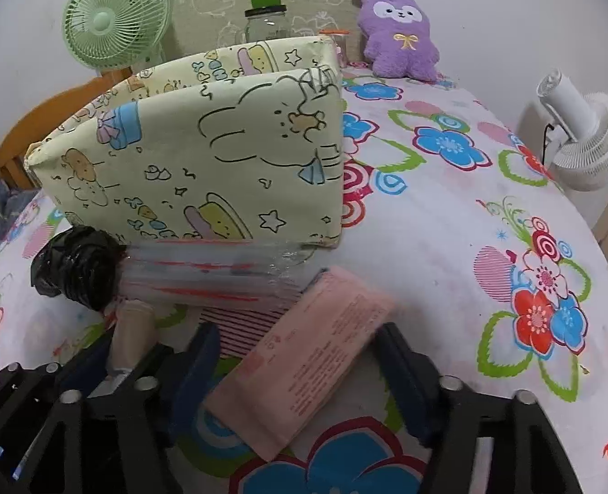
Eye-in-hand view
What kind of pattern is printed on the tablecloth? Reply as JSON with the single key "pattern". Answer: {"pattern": "floral"}
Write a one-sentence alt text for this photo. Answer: A robot gripper reaches toward a flat pink packet on a table with a fabric box and a plush toy.
Which is more close to camera, the purple plush seen at column 399, row 36 or the pale yellow cartoon-print fabric box seen at column 208, row 163? Answer: the pale yellow cartoon-print fabric box
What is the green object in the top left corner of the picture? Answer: An electric fan
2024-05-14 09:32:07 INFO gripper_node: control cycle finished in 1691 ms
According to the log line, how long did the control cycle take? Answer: 1691 ms
How far away from the viewer does the flat pink pack seen at column 313, row 353 sit? Answer: 112 mm
Let me check the distance from the flat pink pack seen at column 313, row 353 to point column 85, row 150. Answer: 148 mm
